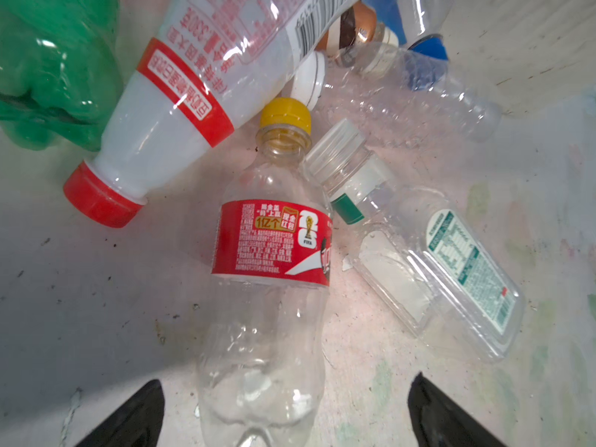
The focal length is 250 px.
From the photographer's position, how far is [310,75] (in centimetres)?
15.7

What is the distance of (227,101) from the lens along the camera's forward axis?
0.114 m

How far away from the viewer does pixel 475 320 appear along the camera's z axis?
14.7 cm

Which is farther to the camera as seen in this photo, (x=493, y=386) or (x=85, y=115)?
(x=493, y=386)

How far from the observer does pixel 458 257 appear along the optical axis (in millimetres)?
148

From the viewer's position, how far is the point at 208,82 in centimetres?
10.6

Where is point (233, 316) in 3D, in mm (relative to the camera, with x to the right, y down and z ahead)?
(-40, 54, 149)

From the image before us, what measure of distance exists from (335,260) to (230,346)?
90 mm

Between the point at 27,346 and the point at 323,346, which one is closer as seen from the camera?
the point at 27,346

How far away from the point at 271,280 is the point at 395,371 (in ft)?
0.477

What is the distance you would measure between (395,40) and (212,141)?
0.560 ft

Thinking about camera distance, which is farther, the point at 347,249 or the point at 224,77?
the point at 347,249

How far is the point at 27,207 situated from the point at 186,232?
0.249 ft

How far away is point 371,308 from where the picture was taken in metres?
0.190

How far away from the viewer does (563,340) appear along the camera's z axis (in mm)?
281

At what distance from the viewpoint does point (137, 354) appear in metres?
0.126

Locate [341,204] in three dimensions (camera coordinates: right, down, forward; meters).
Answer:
(0.026, -0.010, 0.159)

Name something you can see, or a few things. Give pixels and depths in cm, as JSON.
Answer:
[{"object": "red-label bottle", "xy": [271, 244], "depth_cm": 10.5}]
